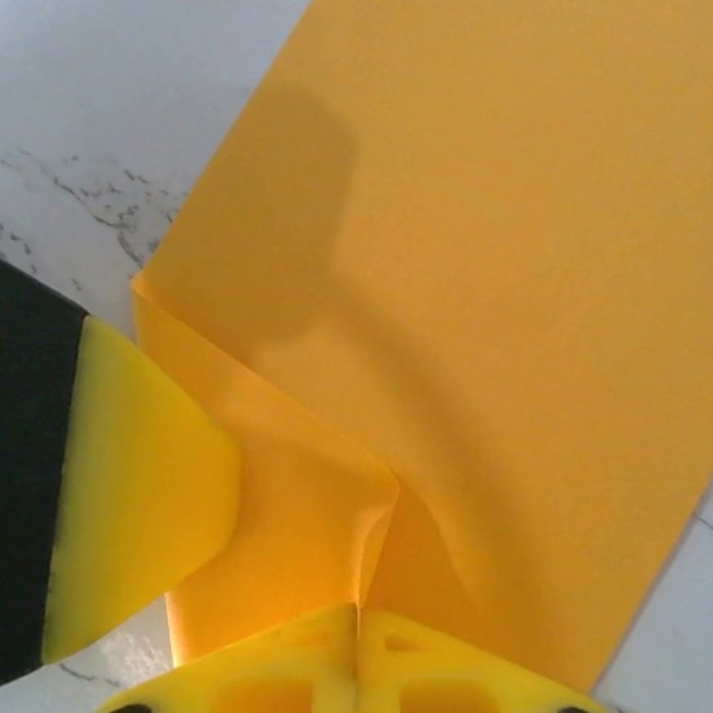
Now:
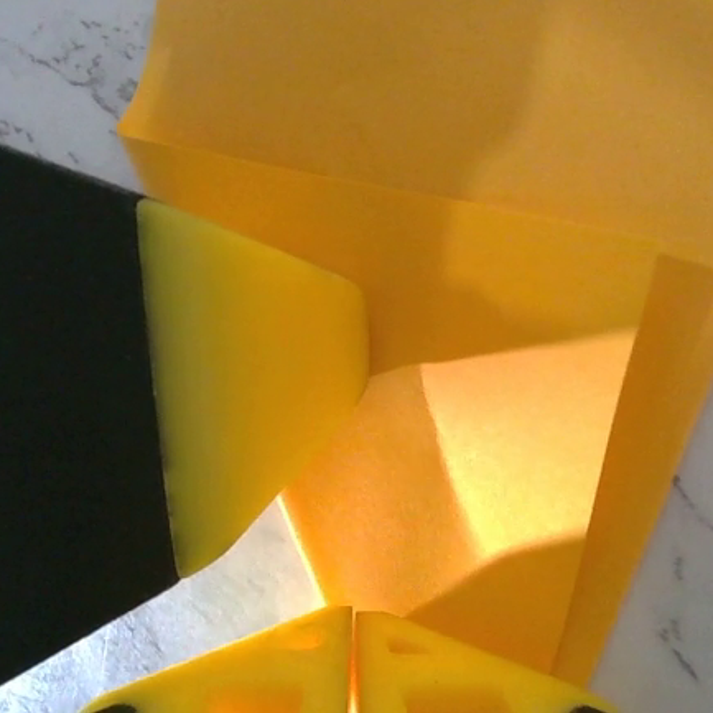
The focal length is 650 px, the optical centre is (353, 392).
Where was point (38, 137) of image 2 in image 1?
[38, 253]
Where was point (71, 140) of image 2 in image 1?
[79, 269]
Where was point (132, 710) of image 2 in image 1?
on the gripper
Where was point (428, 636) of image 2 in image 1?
on the gripper
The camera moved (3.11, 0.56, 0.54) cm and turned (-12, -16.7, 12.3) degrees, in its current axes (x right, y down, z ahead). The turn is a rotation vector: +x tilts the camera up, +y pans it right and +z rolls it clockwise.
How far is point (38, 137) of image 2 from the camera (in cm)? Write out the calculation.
Same point in image 1: (38, 253)
Lens distortion: small
With the camera's turn undone = (38, 253) rotated by (12, 16.7, -12.3) degrees = (202, 173)
Disparity in x = 202 - 38 = 164 px
Pixels from centre = 202 - 353 = -151 px
Depth = (focal length × move right - pixels from centre × move ahead) / disparity = (650 × 3.11 - (-151) × 0.54) / 164 = (2021.5 - (-81.54)) / 164 = 2103.04 / 164 = 12.8 cm
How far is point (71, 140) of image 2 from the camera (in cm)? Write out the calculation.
Same point in image 1: (79, 269)
Lens distortion: small
With the camera's turn undone = (79, 269) rotated by (12, 16.7, -12.3) degrees = (241, 178)
Disparity in x = 241 - 71 = 170 px
Pixels from centre = 241 - 353 = -112 px
Depth = (focal length × move right - pixels from centre × move ahead) / disparity = (650 × 3.11 - (-112) × 0.54) / 170 = (2021.5 - (-60.48)) / 170 = 2081.98 / 170 = 12.2 cm
